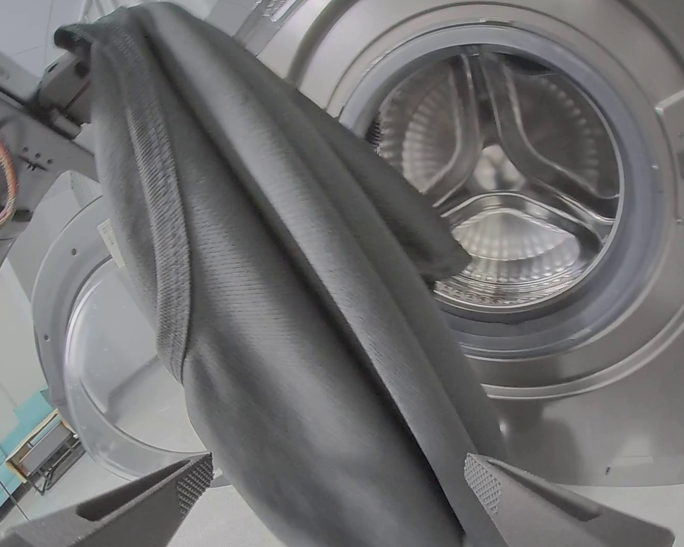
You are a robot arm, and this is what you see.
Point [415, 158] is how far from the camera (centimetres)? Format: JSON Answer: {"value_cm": 52.5}
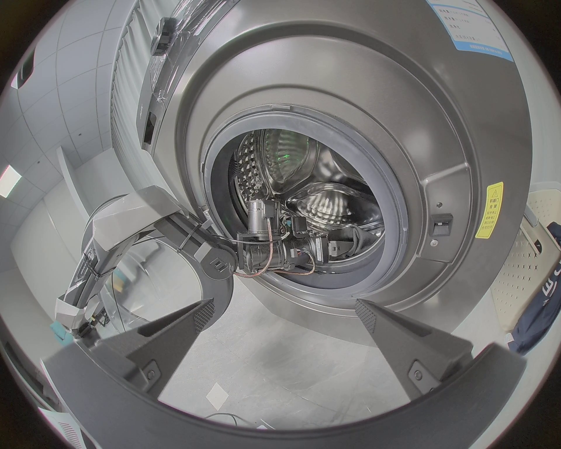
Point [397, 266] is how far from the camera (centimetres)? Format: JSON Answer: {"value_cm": 14.3}
